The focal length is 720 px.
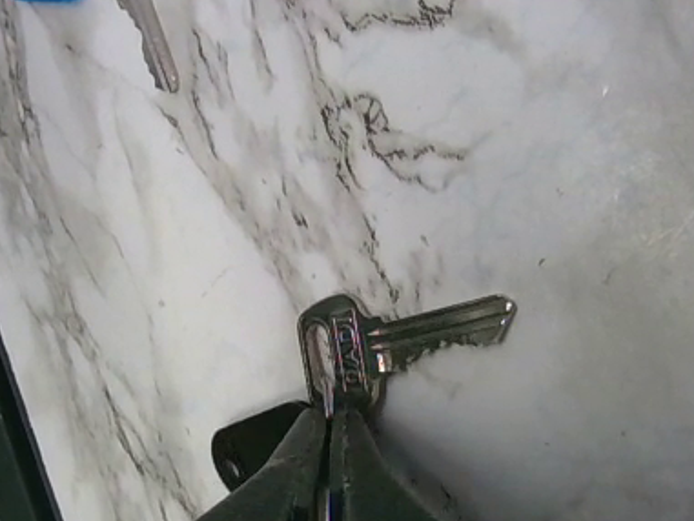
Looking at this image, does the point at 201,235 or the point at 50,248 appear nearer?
the point at 201,235

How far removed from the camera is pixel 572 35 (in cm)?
11.1

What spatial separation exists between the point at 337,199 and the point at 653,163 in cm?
6.3

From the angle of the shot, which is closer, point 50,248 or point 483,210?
point 483,210

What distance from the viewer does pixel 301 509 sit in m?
0.092

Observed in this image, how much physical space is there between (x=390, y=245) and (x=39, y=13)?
5.80 inches

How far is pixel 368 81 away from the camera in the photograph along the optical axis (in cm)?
13.9

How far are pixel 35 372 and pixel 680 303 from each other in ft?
0.748

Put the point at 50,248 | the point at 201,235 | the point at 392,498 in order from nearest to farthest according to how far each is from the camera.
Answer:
the point at 392,498 < the point at 201,235 < the point at 50,248

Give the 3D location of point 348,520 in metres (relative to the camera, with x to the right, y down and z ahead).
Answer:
(0.000, 0.032, 0.086)

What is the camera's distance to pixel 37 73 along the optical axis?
0.747 ft

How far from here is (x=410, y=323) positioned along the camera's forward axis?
5.41 inches

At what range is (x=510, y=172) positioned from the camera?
0.395 feet

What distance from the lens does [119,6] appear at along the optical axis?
19.2 centimetres

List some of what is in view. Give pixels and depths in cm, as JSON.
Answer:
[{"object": "black-tagged key", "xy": [430, 328], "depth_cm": 13.4}]

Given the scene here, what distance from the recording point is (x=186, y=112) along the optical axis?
178mm

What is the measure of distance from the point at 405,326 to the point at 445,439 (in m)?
0.023

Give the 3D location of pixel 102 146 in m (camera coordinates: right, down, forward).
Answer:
(-0.069, -0.032, 0.207)
